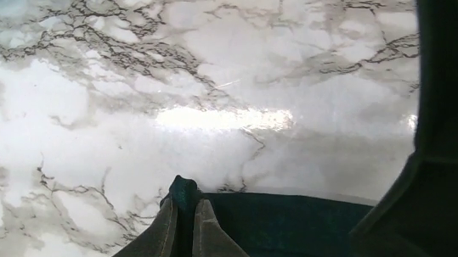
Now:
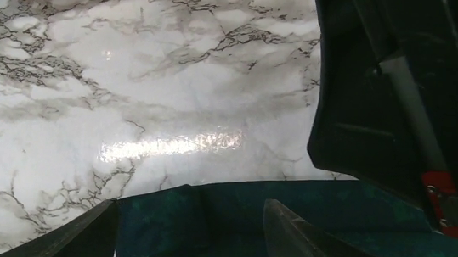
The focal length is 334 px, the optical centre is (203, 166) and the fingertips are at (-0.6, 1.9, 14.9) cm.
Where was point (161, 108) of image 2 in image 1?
[288, 123]
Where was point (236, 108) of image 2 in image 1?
[385, 138]
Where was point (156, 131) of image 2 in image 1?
[278, 149]
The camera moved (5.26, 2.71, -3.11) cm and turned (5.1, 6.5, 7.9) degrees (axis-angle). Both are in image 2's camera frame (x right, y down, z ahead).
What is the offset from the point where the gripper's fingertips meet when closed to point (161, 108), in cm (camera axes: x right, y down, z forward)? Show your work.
Same point in image 1: (288, 123)
Lens distortion: small
Without the rotation = (288, 123) rotated by (-5.1, -6.5, -7.9) degrees = (244, 145)
Disparity in x = 244 - 161 = 83 px
Pixels from centre = 244 - 203 = 41 px
Depth = (focal length · move right - pixels from centre · move ahead) / disparity = (334 · 5.26 - 41 · (-3.11)) / 83 = (1756.84 - (-127.51)) / 83 = 1884.35 / 83 = 22.7 cm
Right of the camera = (x - centre x) · depth / focal length = (161 - 203) · 22.7 / 334 = -2.9 cm
Down from the camera = (y - centre y) · depth / focal length = (108 - 166) · 22.7 / 334 = -3.9 cm
Offset = (right, down, depth) - fingertips = (-2.9, -3.9, 22.7) - (-0.6, 1.9, 14.9) = (-2.3, -5.8, 7.8) cm
Between the fingers? no
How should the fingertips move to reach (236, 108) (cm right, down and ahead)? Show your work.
Same point in image 1: (385, 138)
Lens distortion: small
Without the rotation = (385, 138) rotated by (-5.1, -6.5, -7.9) degrees = (334, 148)
Disparity in x = 334 - 236 = 98 px
Pixels from centre = 334 - 203 = 131 px
Depth = (focal length · move right - pixels from centre · move ahead) / disparity = (334 · 5.26 - 131 · (-3.11)) / 98 = (1756.84 - (-407.41)) / 98 = 2164.25 / 98 = 22.1 cm
Right of the camera = (x - centre x) · depth / focal length = (236 - 203) · 22.1 / 334 = 2.2 cm
Down from the camera = (y - centre y) · depth / focal length = (108 - 166) · 22.1 / 334 = -3.8 cm
Offset = (right, down, depth) - fingertips = (2.2, -3.8, 22.1) - (-0.6, 1.9, 14.9) = (2.8, -5.7, 7.2) cm
Between the fingers? no
